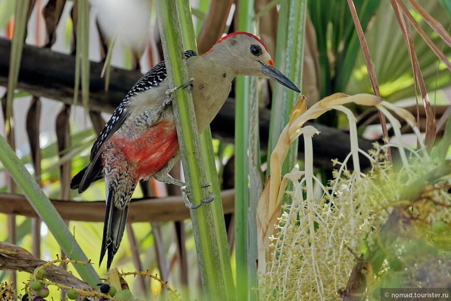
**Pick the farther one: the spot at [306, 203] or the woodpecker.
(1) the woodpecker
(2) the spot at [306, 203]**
(1)

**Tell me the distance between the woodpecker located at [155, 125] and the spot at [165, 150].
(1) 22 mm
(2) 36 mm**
(1)

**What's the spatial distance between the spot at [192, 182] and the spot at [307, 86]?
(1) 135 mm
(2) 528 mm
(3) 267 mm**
(3)

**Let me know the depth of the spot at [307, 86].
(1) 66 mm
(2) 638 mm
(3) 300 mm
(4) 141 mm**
(2)

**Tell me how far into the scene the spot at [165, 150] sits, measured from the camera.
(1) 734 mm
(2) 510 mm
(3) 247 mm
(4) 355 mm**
(2)

